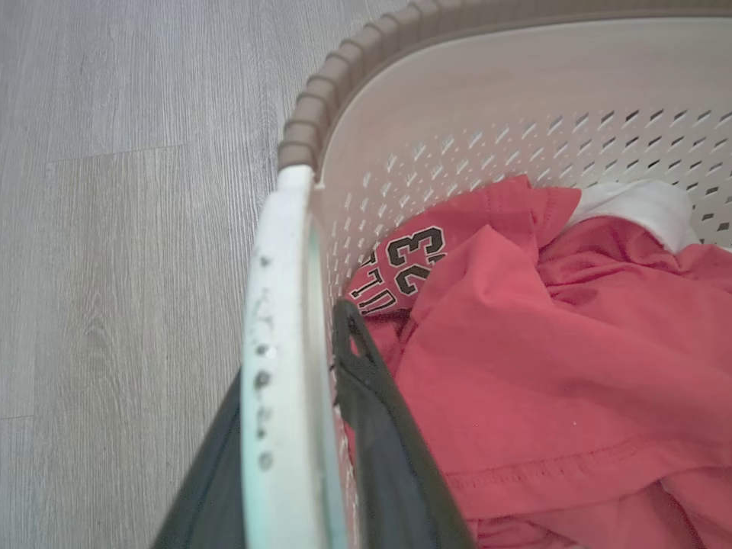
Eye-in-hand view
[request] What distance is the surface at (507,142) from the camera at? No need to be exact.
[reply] From the viewpoint of this photo, the surface at (507,142) is 179 millimeters away.
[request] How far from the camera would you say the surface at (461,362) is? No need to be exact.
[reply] Relative to the camera, the surface at (461,362) sits at a depth of 164 millimeters.
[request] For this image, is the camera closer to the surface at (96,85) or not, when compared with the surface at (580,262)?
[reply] no
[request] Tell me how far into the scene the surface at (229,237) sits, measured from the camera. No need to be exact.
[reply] The distance between the camera and the surface at (229,237) comes out to 429 millimeters.
